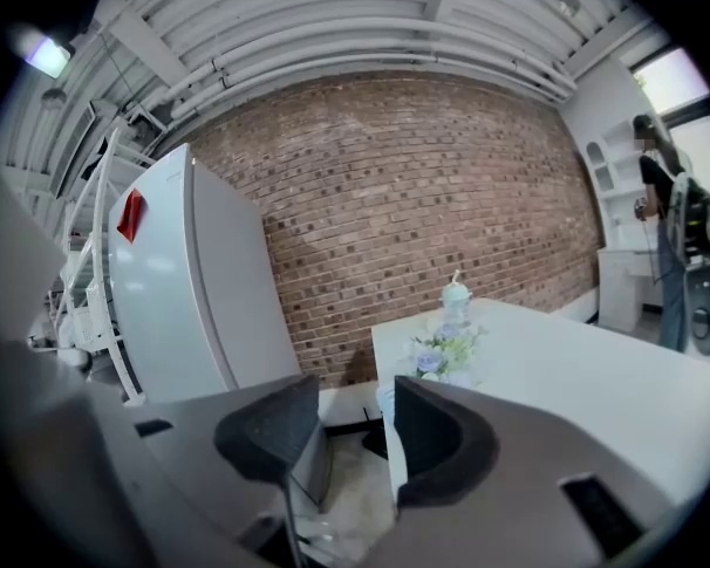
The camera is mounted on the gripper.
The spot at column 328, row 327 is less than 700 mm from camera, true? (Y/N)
N

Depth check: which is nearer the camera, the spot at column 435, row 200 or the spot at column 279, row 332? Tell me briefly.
The spot at column 279, row 332, I think.

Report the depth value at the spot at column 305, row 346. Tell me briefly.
The depth is 995 mm.

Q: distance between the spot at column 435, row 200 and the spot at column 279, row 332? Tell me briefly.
Approximately 1116 mm.

